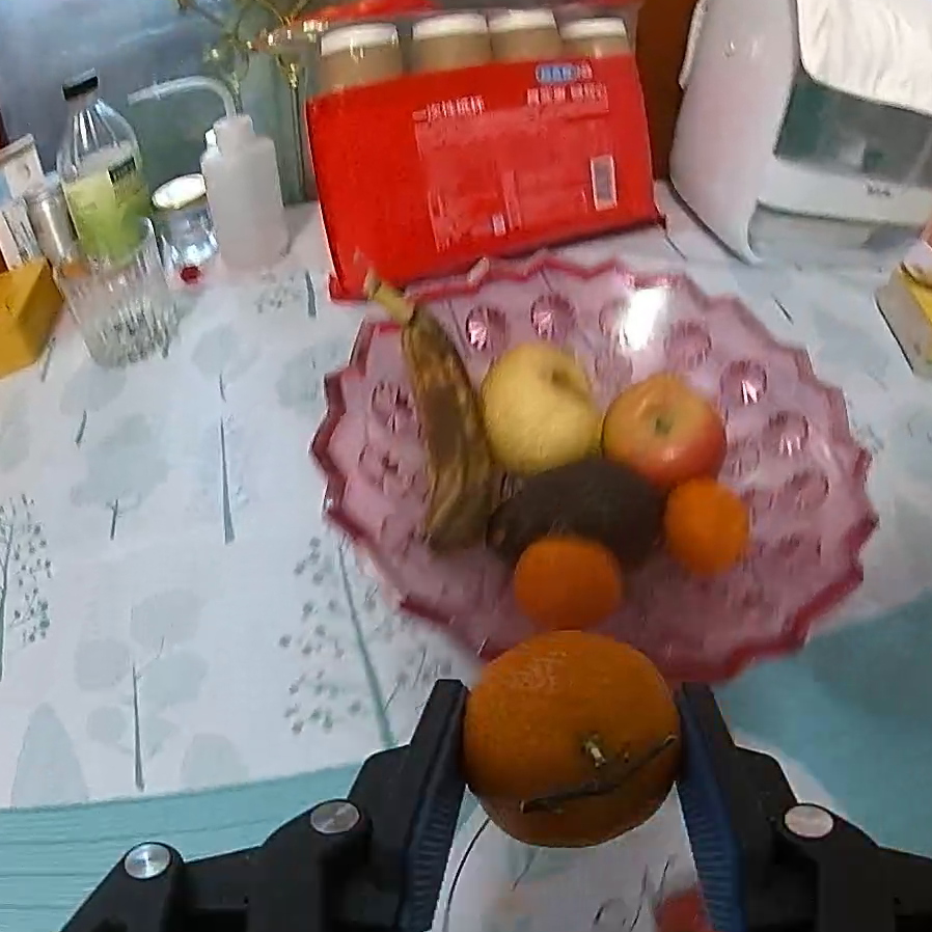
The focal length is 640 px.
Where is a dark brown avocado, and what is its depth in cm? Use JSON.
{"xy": [576, 509], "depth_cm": 28.7}
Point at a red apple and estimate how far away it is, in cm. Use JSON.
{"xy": [664, 431], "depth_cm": 32.3}
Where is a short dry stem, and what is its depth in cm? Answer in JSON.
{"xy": [595, 754], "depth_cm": 9.5}
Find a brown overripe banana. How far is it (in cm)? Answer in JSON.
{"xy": [446, 433], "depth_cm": 30.9}
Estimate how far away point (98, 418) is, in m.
0.35
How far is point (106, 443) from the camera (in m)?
0.34
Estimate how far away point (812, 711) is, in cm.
30.2
